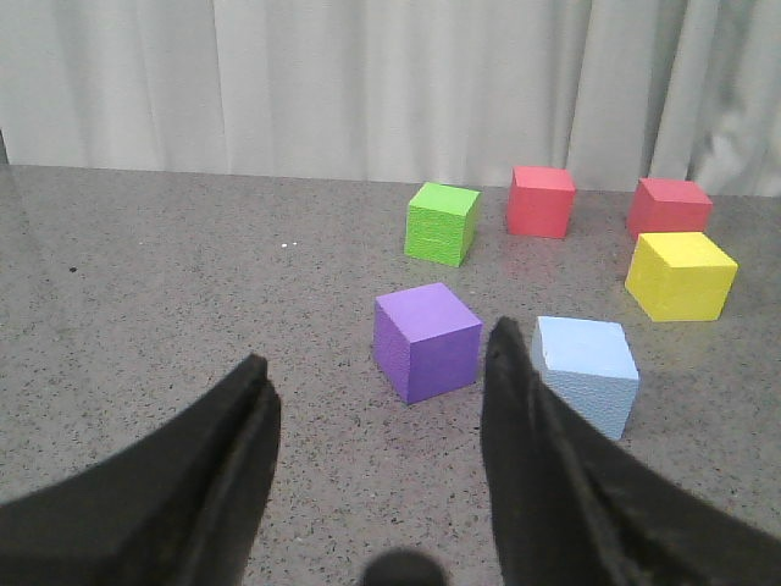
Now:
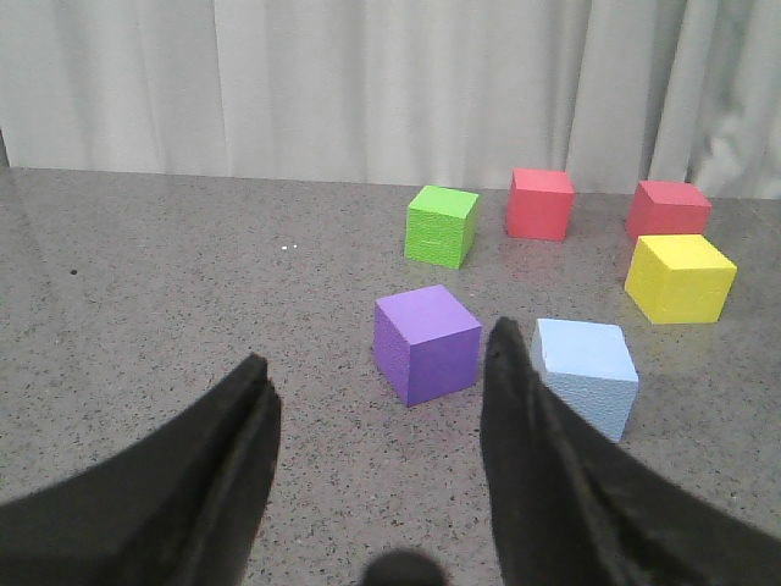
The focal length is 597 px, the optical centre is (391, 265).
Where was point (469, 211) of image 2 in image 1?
[469, 209]
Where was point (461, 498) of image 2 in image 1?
[462, 496]
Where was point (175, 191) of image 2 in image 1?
[174, 188]
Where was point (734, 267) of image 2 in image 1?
[734, 265]
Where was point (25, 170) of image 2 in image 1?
[24, 167]
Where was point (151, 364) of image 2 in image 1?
[151, 362]
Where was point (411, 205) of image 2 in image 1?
[412, 203]
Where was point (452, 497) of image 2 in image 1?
[452, 495]
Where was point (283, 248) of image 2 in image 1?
[283, 246]
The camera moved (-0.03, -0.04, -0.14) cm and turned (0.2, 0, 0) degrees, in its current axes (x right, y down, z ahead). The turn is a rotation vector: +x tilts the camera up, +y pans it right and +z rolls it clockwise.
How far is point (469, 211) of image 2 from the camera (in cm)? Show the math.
Match in image 1: (469, 209)
Lens distortion: small
Corrected for the turn = (469, 209) rotated by (-0.2, 0, 0) degrees = (469, 211)
Disparity in x = 469 - 469 = 0 px, too small to triangulate
Depth: about 60.2 cm
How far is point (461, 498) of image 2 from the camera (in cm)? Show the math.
Match in image 1: (462, 496)
Lens distortion: small
Corrected for the turn = (462, 496) rotated by (-0.2, 0, 0) degrees = (462, 498)
Disparity in x = 462 - 461 = 1 px, too small to triangulate
Depth: about 38.0 cm
